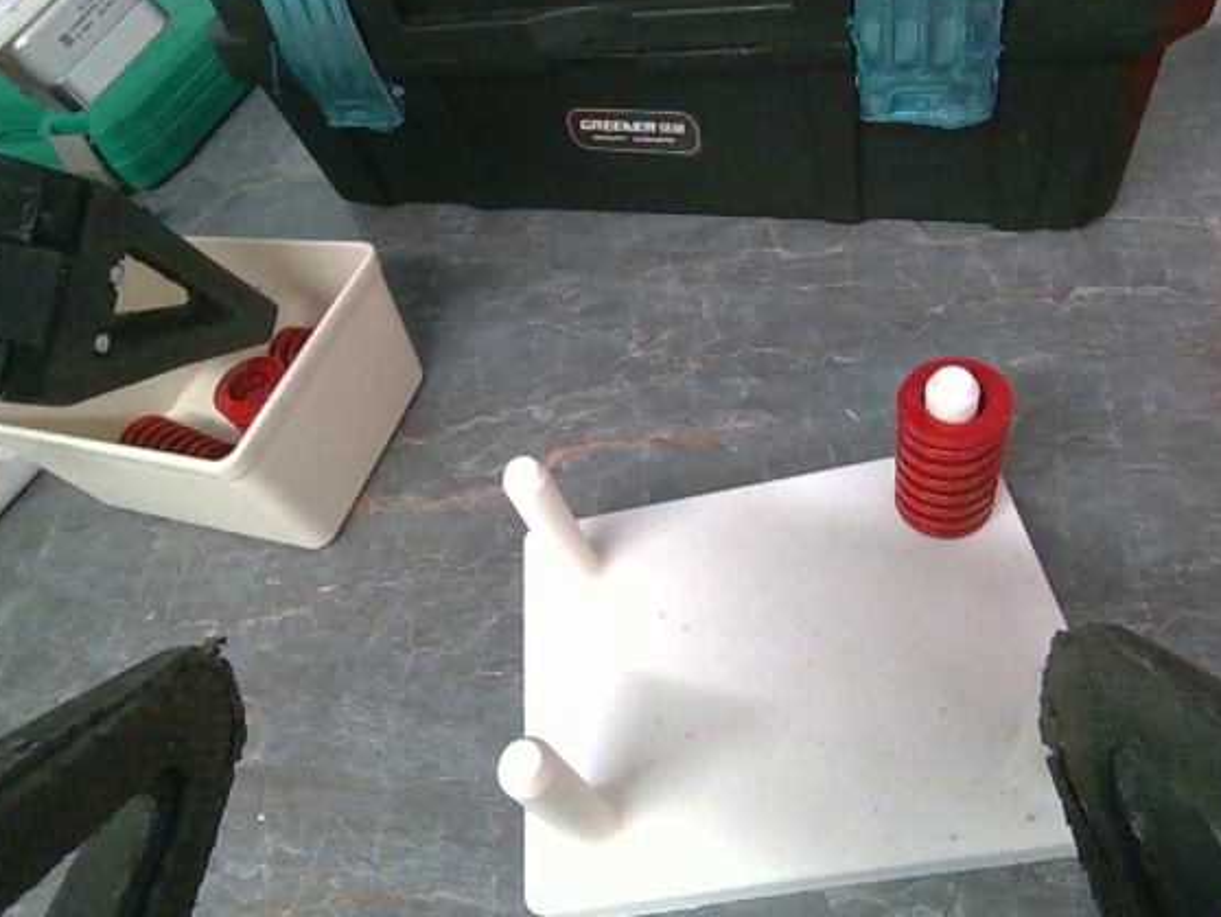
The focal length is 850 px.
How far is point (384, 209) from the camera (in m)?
0.462
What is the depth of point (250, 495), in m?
0.288
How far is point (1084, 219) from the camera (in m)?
0.326
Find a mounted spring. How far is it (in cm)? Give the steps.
Location: (948, 445)
Opposite edges: (896, 447), (1005, 447)
Size in pixels = 1005 - 896 = 109 px
Actual size ≈ 2.8 cm
Depth = focal length * actual size / size in pixels = 850 * 2.8 / 109 = 21.8 cm
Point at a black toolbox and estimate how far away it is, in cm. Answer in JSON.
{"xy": [659, 20], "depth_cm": 29.4}
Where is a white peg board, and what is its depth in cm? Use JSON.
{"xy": [791, 762], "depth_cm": 22.6}
